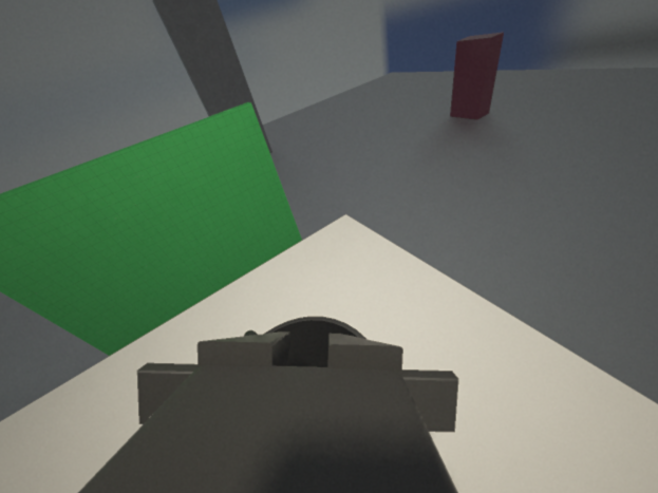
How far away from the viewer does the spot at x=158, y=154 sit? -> That's 485 mm.
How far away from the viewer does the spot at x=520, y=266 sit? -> That's 1245 mm.
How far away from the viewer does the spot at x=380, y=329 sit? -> That's 252 mm.
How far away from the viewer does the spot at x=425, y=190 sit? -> That's 1898 mm.
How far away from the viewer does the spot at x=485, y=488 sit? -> That's 158 mm.
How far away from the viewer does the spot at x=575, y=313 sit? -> That's 1030 mm.
